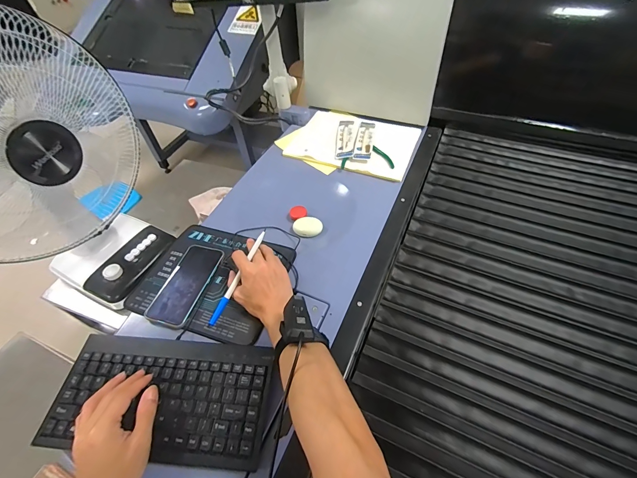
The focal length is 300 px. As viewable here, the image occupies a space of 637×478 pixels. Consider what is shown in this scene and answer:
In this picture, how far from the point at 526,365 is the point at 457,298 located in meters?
0.131

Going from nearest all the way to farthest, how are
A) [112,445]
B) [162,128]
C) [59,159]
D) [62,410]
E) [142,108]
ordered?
[112,445]
[62,410]
[59,159]
[142,108]
[162,128]

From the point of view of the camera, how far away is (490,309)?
502mm

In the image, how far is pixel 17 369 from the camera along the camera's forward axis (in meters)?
0.759

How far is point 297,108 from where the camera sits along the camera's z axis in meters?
0.877

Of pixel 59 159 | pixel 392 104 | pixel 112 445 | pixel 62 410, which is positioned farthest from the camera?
pixel 392 104

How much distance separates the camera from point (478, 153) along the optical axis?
77.4cm

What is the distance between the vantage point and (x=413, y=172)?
72.8 cm

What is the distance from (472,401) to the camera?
0.423 meters

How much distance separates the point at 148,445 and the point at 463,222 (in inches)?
24.78

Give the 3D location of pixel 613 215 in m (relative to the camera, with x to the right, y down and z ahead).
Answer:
(0.592, -0.046, 0.610)

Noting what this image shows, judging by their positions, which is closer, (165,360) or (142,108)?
(165,360)

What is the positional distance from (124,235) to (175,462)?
785 millimetres

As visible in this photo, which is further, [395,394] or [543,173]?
[543,173]

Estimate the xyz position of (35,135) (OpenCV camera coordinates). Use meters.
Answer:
(-0.539, -0.196, 0.580)

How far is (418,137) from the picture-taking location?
0.817 meters

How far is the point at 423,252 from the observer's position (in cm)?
58.5

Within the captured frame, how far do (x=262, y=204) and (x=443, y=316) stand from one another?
1.467 ft

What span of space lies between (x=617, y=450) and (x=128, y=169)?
3.497 ft

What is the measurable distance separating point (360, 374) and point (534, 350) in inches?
10.48

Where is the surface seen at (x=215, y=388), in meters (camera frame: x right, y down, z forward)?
(-0.141, 0.205, 0.417)

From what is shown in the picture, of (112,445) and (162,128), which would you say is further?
(162,128)

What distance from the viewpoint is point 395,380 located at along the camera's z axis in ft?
1.448
